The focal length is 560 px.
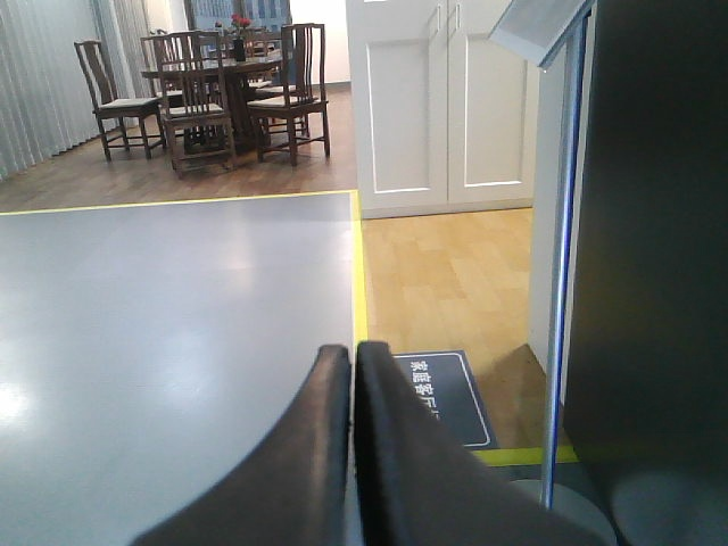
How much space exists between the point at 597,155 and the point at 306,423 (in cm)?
114.1

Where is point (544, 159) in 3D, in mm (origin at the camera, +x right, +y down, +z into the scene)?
(528, -247, 1541)

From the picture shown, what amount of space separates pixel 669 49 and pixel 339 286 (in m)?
1.63

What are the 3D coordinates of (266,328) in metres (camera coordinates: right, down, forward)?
(-0.312, 0.289, 2.050)

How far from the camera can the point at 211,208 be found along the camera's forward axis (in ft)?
11.29

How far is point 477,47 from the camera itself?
2841 mm

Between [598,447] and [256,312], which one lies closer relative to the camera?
[598,447]

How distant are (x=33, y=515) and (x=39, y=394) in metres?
0.55

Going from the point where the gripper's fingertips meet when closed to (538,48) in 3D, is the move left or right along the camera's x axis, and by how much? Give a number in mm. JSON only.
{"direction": "right", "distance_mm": 221}

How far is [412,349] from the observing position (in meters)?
1.84

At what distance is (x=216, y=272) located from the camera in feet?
8.36

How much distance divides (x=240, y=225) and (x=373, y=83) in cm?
105.1

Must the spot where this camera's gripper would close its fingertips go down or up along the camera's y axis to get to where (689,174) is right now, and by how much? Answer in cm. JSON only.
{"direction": "up", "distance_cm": 13.6}

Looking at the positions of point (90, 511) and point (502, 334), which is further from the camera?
point (502, 334)

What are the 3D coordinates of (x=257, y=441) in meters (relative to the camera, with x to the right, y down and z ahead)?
(-0.251, 0.514, 1.499)

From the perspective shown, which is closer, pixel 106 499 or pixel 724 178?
pixel 724 178

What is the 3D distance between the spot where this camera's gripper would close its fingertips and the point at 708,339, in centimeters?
82.6

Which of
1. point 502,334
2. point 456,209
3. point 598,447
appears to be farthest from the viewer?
point 456,209

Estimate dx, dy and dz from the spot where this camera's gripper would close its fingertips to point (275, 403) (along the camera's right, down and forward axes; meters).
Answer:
(-0.223, 0.422, 1.526)

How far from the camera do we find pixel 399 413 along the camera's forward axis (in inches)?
3.45

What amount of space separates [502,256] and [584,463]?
4.133 feet

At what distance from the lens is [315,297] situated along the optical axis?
223.4cm

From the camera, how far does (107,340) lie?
6.797ft

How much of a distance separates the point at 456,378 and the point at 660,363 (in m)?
0.82

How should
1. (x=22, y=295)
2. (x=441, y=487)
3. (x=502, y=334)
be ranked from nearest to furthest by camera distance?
(x=441, y=487) < (x=502, y=334) < (x=22, y=295)

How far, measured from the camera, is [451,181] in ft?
9.94

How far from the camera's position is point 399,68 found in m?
2.88
